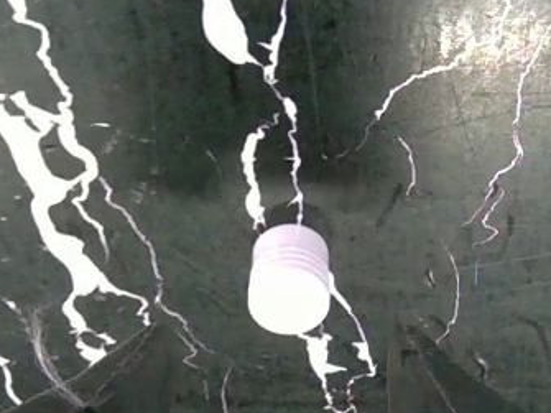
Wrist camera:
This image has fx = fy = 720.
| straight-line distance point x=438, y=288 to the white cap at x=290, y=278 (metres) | 0.047 |
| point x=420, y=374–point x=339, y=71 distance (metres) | 0.079 |
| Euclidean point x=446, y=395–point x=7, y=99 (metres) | 0.125 |
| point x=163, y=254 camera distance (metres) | 0.191 |
